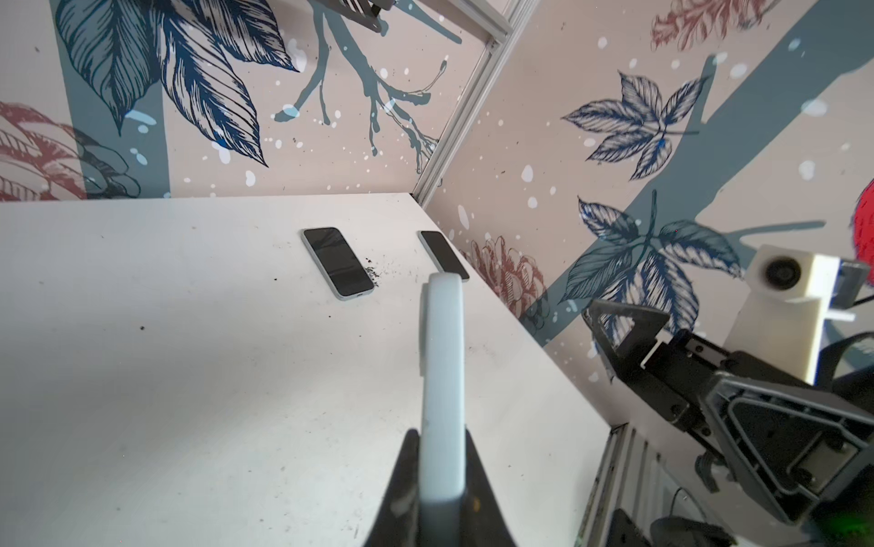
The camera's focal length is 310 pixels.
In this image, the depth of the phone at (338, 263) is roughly 53 cm.
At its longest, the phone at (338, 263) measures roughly 15 cm.
